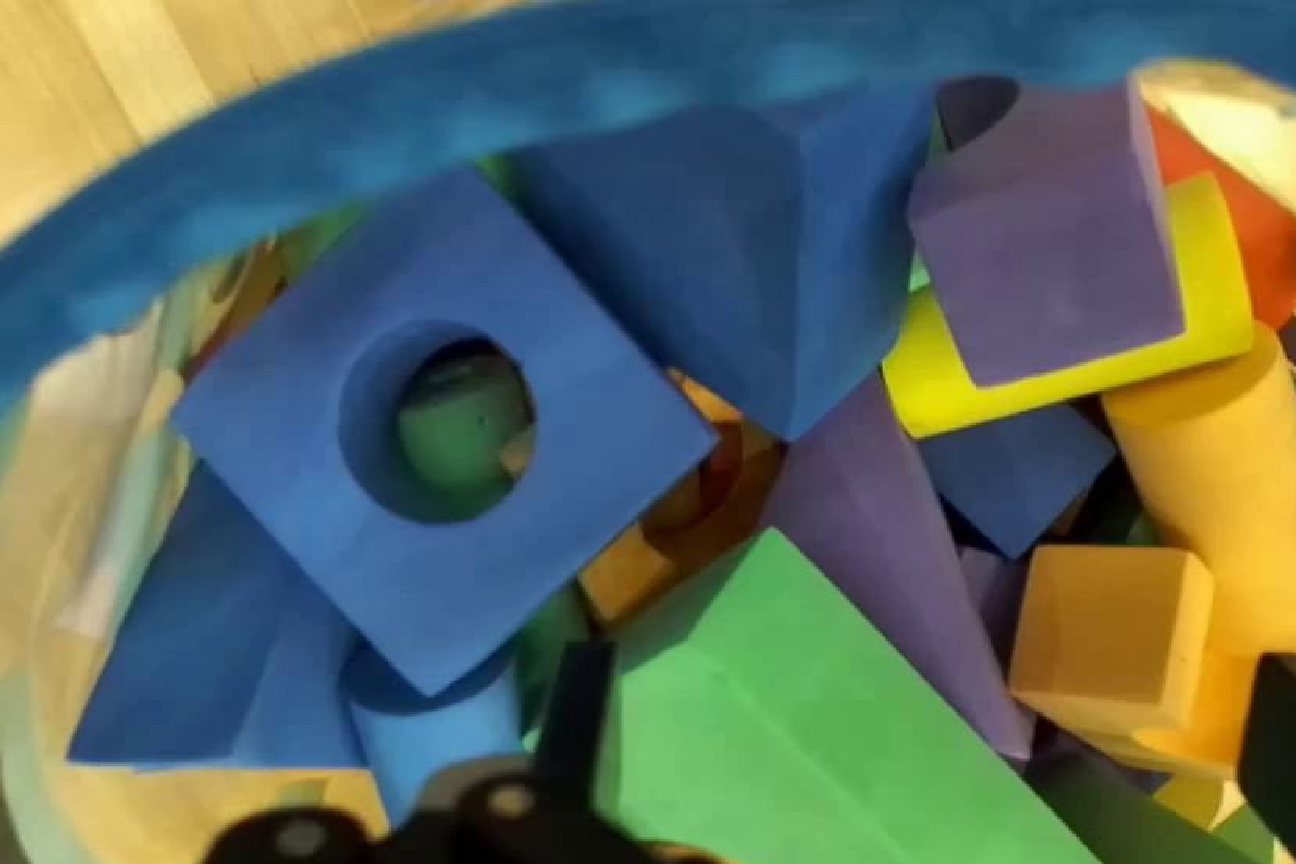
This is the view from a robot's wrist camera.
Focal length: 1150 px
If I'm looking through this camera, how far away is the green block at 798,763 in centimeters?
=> 21.8 cm
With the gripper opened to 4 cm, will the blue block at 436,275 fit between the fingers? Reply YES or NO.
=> NO
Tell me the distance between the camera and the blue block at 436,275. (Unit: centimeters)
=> 22.2 cm
